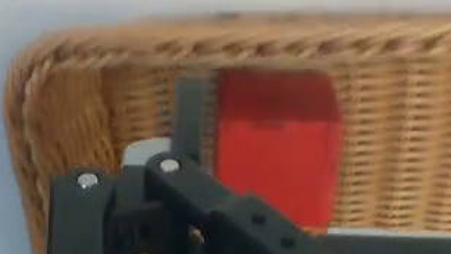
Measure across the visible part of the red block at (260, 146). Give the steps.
Physical size: about 4.9 cm
Edges: (217, 145), (340, 150)
Apparent size = sqrt((340 - 217)^2 + (150 - 145)^2) = 123 px
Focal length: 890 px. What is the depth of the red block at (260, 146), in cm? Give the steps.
Distance = focal length * physical size / apparent size = 890 * 4.9 / 123 = 35.5 cm
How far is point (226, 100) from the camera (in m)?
0.363
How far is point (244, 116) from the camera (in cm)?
35.1
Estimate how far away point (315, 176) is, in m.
0.361
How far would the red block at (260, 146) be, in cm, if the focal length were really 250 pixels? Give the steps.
Distance = focal length * physical size / apparent size = 250 * 4.9 / 123 = 10.0 cm
